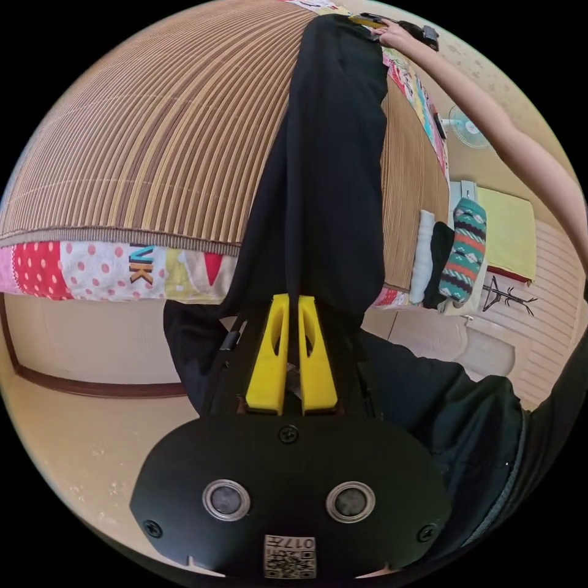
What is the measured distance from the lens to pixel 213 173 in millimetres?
138

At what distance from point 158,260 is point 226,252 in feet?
0.244

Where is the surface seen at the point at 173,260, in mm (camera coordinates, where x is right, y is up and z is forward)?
(-126, 40, 146)

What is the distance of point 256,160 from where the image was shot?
6.23 inches

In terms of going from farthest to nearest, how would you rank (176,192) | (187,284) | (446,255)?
(446,255) → (187,284) → (176,192)

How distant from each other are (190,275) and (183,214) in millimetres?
65

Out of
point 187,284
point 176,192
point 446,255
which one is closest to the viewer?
point 176,192

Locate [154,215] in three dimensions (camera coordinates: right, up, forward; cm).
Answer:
(-13.6, 8.0, 11.8)

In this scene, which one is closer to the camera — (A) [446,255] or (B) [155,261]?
(B) [155,261]

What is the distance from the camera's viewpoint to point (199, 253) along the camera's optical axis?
6.32 inches

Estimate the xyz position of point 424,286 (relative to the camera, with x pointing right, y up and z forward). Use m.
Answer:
(0.511, 0.053, 0.581)

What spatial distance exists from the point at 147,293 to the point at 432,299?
83.8 centimetres

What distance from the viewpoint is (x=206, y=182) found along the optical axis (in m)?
0.137

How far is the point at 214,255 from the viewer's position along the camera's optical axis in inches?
6.75

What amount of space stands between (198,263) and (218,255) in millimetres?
23

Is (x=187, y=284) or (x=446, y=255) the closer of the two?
(x=187, y=284)

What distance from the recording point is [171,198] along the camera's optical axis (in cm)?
12.3

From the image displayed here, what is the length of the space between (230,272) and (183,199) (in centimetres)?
9.6

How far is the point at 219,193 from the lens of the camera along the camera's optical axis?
15.0cm

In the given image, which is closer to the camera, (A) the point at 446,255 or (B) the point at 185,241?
(B) the point at 185,241

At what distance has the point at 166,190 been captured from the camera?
11.7 cm

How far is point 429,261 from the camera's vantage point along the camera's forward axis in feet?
1.791

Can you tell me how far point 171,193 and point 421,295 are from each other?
0.797m
